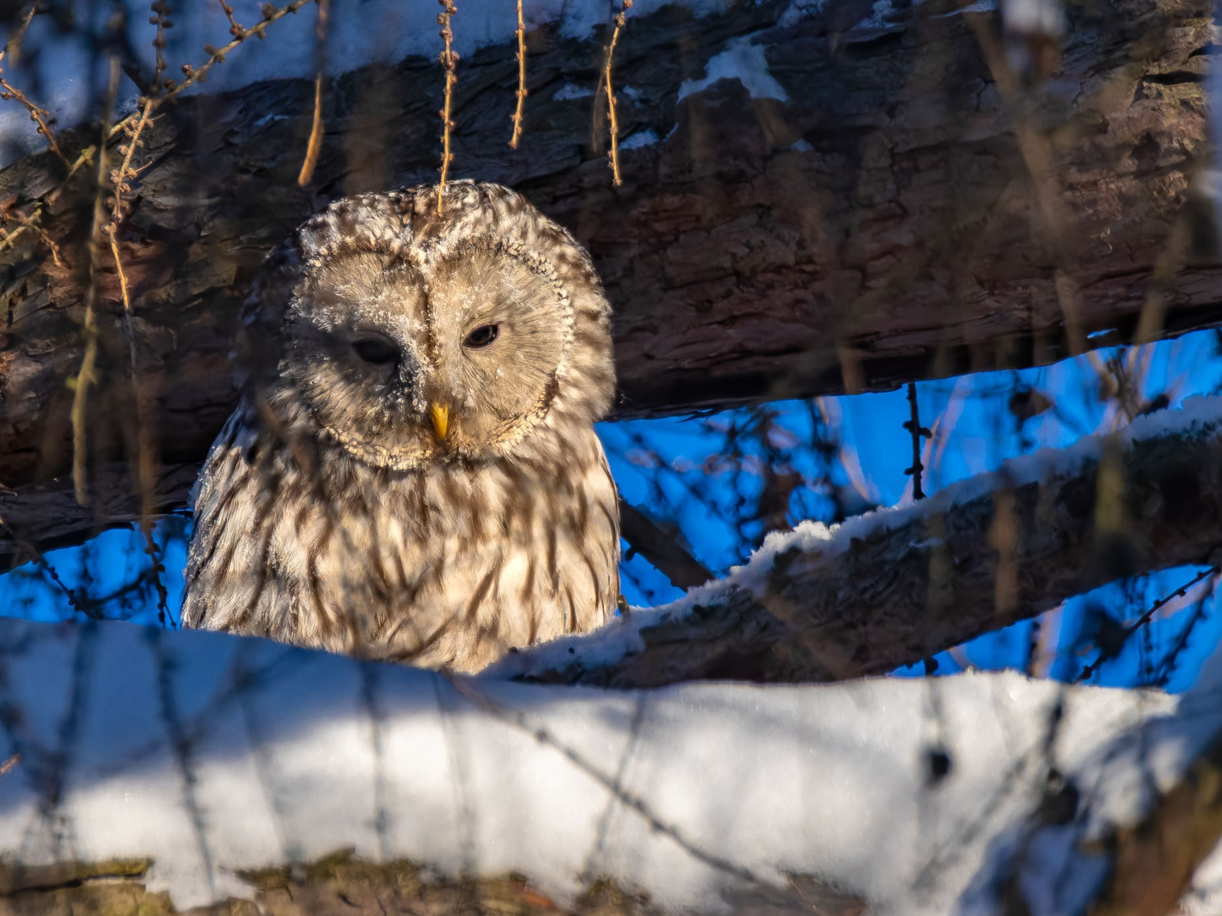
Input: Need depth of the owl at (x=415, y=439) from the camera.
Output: Approx. 110cm.
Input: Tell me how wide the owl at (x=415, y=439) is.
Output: Approx. 24cm.
